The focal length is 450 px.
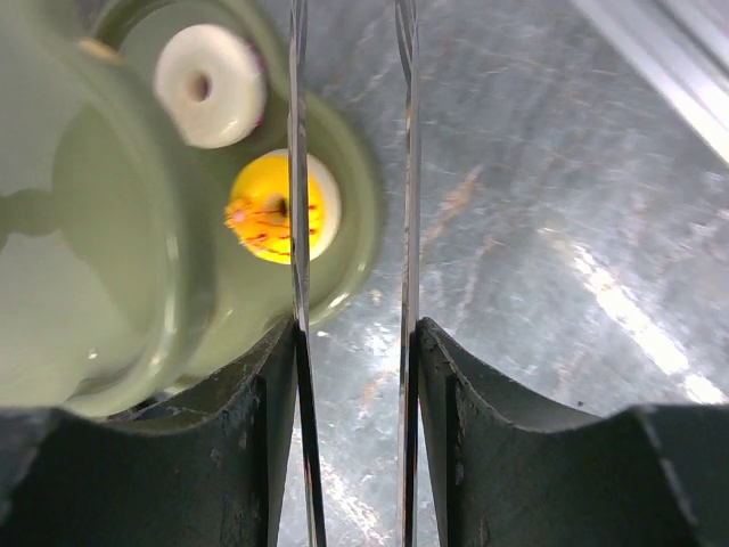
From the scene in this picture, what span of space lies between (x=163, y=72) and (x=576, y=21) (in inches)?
8.97

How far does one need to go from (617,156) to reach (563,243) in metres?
0.051

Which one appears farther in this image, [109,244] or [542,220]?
[542,220]

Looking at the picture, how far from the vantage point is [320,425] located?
1.047 ft

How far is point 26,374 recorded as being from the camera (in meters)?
0.198

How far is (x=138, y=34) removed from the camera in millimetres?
287

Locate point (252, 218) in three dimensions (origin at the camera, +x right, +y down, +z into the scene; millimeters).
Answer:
(-65, -34, 263)

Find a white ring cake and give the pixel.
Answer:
(210, 81)

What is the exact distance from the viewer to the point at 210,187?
300 mm

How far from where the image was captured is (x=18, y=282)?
185 mm

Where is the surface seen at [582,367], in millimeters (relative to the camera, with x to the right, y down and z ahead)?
(127, 53, 255)

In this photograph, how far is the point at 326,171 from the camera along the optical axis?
10.33 inches

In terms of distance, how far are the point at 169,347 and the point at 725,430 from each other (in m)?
0.149

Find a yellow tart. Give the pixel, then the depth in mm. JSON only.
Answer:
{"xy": [279, 207], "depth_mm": 262}

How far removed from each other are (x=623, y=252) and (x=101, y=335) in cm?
25.3

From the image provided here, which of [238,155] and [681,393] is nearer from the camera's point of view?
[681,393]

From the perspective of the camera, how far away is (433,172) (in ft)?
0.856

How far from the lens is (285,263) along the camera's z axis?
295mm

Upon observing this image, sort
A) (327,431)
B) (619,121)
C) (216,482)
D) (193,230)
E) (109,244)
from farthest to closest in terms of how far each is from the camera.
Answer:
1. (327,431)
2. (619,121)
3. (109,244)
4. (193,230)
5. (216,482)
